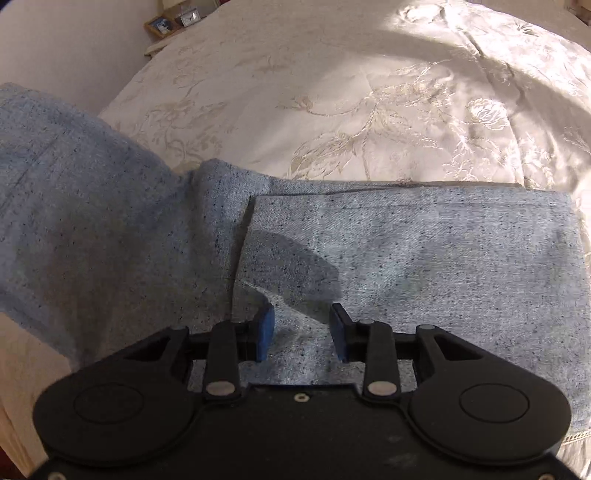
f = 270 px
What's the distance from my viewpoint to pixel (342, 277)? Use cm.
17.7 centimeters
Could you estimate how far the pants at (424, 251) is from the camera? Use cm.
17.3 centimeters
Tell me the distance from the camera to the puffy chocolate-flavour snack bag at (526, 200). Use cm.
I'd need a view that shows the puffy chocolate-flavour snack bag, and this one doesn't.
